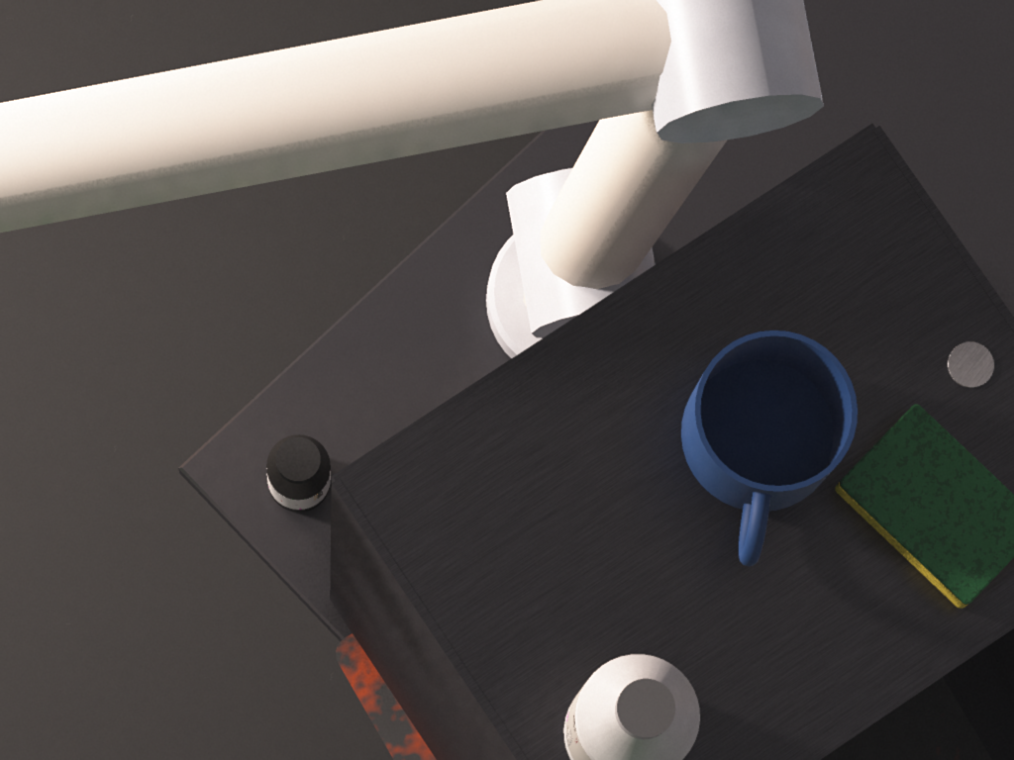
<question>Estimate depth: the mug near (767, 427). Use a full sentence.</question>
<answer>Judging by eye, the mug near (767, 427) is 207 cm from the camera.</answer>
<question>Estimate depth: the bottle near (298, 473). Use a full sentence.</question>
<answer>Judging by eye, the bottle near (298, 473) is 251 cm from the camera.</answer>
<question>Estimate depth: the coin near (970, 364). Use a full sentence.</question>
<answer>Judging by eye, the coin near (970, 364) is 209 cm from the camera.</answer>
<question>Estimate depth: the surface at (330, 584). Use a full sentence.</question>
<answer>Judging by eye, the surface at (330, 584) is 251 cm from the camera.</answer>
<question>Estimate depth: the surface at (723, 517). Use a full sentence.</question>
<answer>Judging by eye, the surface at (723, 517) is 207 cm from the camera.</answer>
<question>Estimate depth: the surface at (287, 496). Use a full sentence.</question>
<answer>Judging by eye, the surface at (287, 496) is 254 cm from the camera.</answer>
